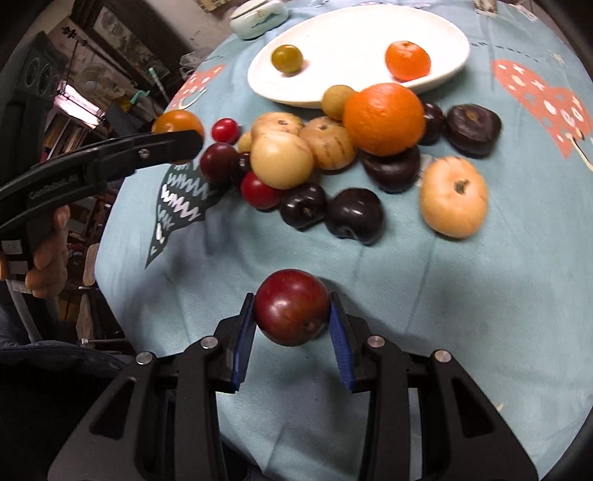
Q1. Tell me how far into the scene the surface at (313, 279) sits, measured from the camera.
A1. 11.3 cm

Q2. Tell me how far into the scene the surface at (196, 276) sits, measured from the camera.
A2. 18.4 cm

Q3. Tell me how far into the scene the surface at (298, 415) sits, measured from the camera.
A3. 11.3 cm

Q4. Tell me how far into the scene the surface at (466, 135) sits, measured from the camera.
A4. 10.6 cm

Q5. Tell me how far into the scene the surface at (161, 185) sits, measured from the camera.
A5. 26.8 cm

